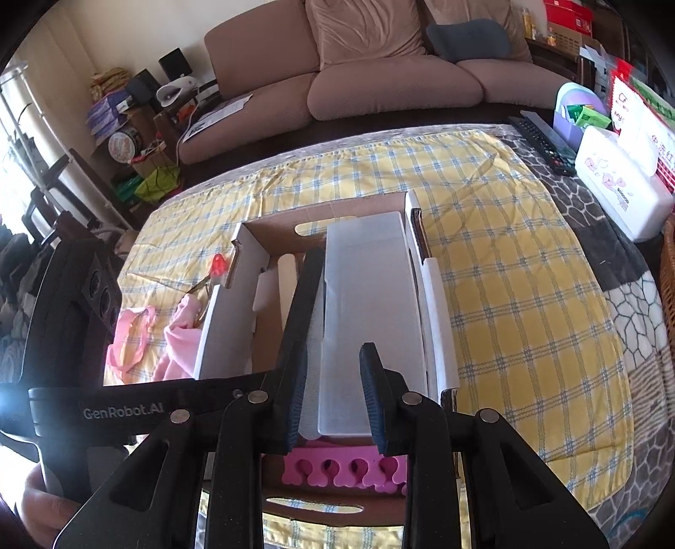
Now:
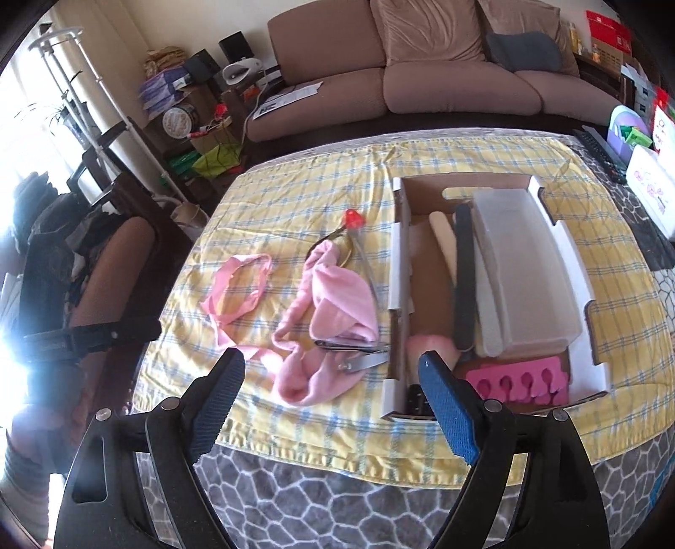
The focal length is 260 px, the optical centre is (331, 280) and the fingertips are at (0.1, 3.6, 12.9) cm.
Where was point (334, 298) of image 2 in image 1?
[180, 359]
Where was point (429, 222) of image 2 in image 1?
[278, 268]
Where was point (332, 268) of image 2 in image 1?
[177, 330]
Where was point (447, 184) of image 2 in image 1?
[298, 220]
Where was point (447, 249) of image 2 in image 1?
[285, 304]
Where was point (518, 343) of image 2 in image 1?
[332, 434]
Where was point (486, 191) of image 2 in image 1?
[345, 221]
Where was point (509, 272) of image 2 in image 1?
[349, 332]
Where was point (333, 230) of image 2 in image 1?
[202, 278]
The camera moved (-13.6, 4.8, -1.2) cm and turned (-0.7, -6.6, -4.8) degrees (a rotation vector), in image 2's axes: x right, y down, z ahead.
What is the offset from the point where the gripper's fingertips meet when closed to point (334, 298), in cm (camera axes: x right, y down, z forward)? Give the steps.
Match in image 1: (180, 359)
Lens distortion: too large to triangulate
Depth by eye ≈ 25.3 cm
Right of the camera = (x - centre x) × depth / focal length = (334 - 331) × 25.3 / 260 = 0.3 cm
Down from the camera = (y - centre y) × depth / focal length = (298 - 280) × 25.3 / 260 = 1.8 cm
Offset = (right, down, depth) - fingertips = (0.3, 1.8, 25.3) - (0.1, 3.6, 12.9) = (0.2, -1.8, 12.4) cm
Between the fingers? no
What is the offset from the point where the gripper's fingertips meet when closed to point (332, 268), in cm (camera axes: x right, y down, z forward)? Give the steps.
Match in image 1: (177, 330)
Lens distortion: too large to triangulate
Depth by eye ≈ 26.0 cm
Right of the camera = (x - centre x) × depth / focal length = (332 - 331) × 26.0 / 260 = 0.1 cm
Down from the camera = (y - centre y) × depth / focal length = (268 - 280) × 26.0 / 260 = -1.2 cm
Offset = (right, down, depth) - fingertips = (0.1, -1.2, 26.0) - (0.1, 3.6, 12.9) = (0.0, -4.8, 13.1) cm
Between the fingers? no
